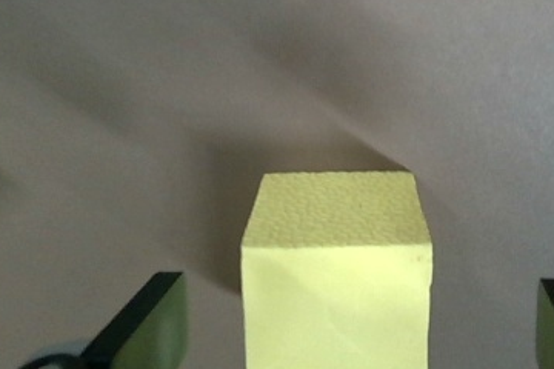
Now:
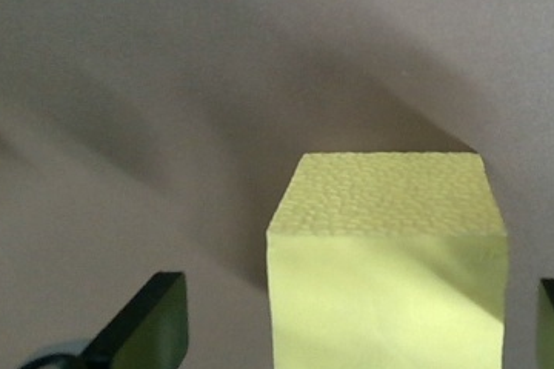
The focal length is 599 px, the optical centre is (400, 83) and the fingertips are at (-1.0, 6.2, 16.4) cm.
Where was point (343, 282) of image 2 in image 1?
[303, 284]
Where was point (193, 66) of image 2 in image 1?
[168, 87]
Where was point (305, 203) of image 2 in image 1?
[270, 220]
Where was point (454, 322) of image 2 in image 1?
[391, 312]
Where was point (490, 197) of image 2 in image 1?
[419, 212]
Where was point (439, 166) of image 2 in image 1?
[379, 185]
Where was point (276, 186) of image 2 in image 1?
[240, 201]
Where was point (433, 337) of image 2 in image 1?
[374, 325]
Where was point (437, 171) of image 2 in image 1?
[377, 189]
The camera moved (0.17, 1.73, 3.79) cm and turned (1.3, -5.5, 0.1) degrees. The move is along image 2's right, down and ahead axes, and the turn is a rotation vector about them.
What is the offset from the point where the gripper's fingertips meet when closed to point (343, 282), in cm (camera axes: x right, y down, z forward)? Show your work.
Match in image 1: (303, 284)
Lens distortion: small
Corrected for the turn = (303, 284) rotated by (-1.3, 5.5, -0.1) degrees = (361, 297)
Disparity in x = 361 - 343 = 18 px
Pixels from centre = 361 - 400 = -39 px
Depth = (focal length · move right - pixels from centre · move ahead) / disparity = (599 · 0.17 - (-39) · 3.79) / 18 = (101.83 - (-147.81)) / 18 = 249.64 / 18 = 13.9 cm
Right of the camera = (x - centre x) · depth / focal length = (343 - 400) · 13.9 / 599 = -1.3 cm
Down from the camera = (y - centre y) · depth / focal length = (282 - 83) · 13.9 / 599 = 4.6 cm
Offset = (right, down, depth) - fingertips = (-1.3, 4.6, 13.9) - (-1.0, 6.2, 16.4) = (-0.3, -1.6, -2.5) cm
Would the fingertips close on that exact spot? maybe
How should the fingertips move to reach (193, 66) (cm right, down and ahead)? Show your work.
Match in image 1: (168, 87)
Lens distortion: small
Corrected for the turn = (168, 87) rotated by (-1.3, 5.5, -0.1) degrees = (232, 101)
Disparity in x = 232 - 193 = 39 px
Pixels from centre = 232 - 400 = -168 px
Depth = (focal length · move right - pixels from centre · move ahead) / disparity = (599 · 0.17 - (-168) · 3.79) / 39 = (101.83 - (-636.72)) / 39 = 738.55 / 39 = 18.9 cm
Right of the camera = (x - centre x) · depth / focal length = (193 - 400) · 18.9 / 599 = -6.5 cm
Down from the camera = (y - centre y) · depth / focal length = (66 - 83) · 18.9 / 599 = -0.5 cm
Offset = (right, down, depth) - fingertips = (-6.5, -0.5, 18.9) - (-1.0, 6.2, 16.4) = (-5.5, -6.7, 2.5) cm
Would the fingertips close on that exact spot? no
